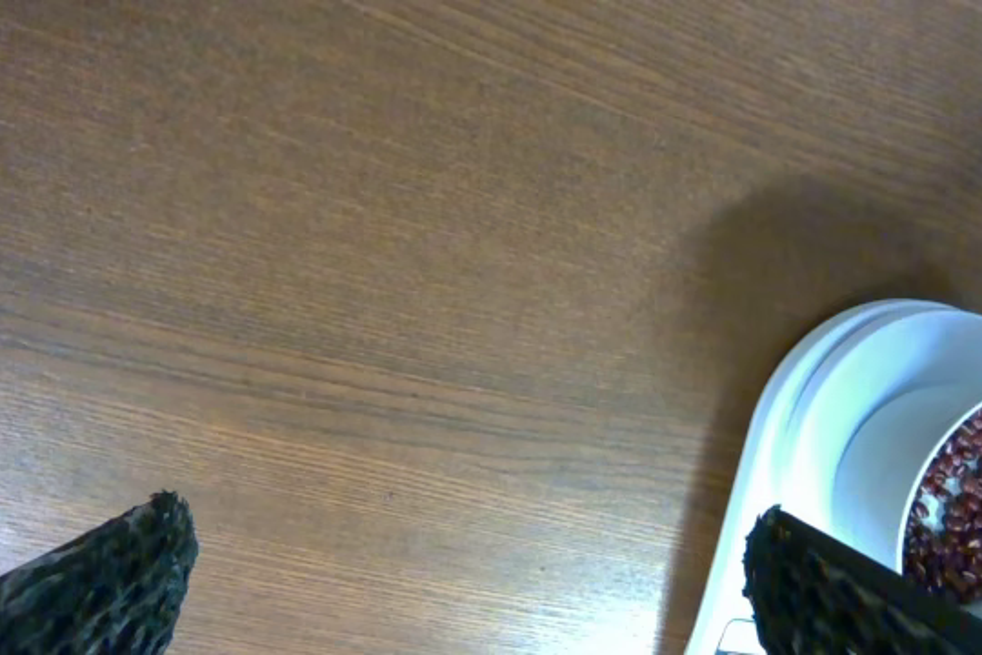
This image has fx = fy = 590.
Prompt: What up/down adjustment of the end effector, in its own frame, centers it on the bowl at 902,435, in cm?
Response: 6.7 down

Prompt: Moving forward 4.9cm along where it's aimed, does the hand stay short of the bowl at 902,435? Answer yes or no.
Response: yes

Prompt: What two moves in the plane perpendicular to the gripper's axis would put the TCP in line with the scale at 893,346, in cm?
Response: 17.9 right, 4.6 down

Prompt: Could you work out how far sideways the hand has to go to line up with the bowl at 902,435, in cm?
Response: 16.7 right

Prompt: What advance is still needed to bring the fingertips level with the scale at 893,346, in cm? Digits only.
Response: 15.4

